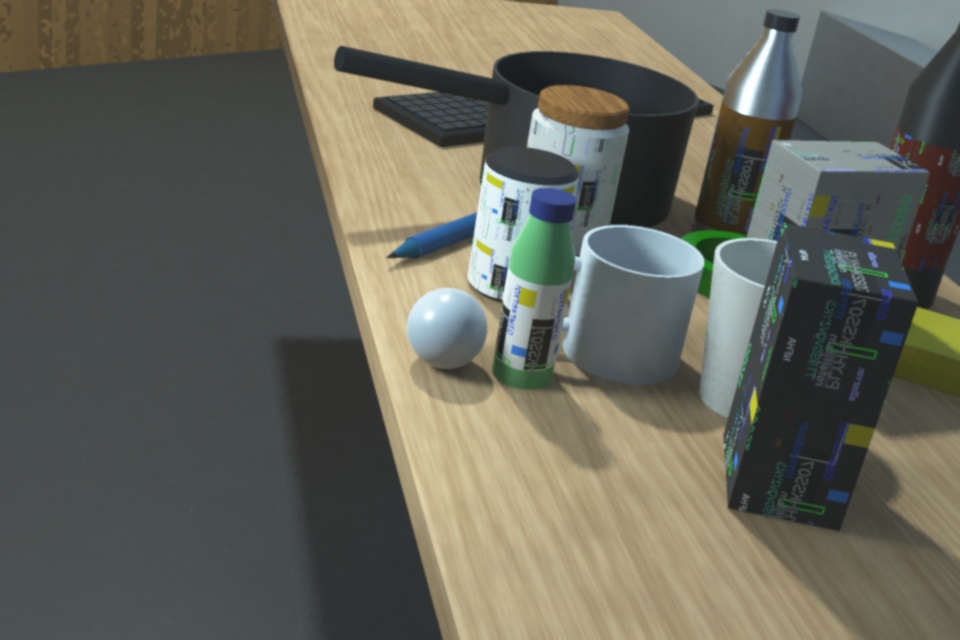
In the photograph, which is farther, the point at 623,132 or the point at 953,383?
the point at 623,132

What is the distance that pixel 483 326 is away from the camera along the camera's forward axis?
83.2 cm

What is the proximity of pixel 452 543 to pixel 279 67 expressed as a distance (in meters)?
3.122

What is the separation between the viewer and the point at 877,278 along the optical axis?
27.16 inches

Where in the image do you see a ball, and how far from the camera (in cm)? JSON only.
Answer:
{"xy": [447, 328], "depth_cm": 81.6}

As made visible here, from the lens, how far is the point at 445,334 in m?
0.816

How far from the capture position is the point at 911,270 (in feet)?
3.420

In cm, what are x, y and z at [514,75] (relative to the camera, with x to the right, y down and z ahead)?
(3.5, -24.8, 121.5)

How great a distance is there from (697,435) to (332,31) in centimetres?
99.8

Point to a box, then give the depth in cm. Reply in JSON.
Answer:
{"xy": [815, 375], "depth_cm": 69.7}

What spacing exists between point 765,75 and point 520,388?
1.352 ft

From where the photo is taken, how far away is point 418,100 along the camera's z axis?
1.349 m

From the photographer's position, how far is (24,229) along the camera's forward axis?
238.4cm

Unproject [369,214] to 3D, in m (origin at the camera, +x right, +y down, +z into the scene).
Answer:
(-0.100, -0.095, 1.081)

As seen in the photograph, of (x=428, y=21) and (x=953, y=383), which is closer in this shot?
(x=953, y=383)

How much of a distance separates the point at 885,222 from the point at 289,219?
185.2 centimetres

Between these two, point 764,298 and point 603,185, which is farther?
point 603,185

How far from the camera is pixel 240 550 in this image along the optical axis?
63.44 inches

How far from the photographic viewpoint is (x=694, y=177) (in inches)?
51.22
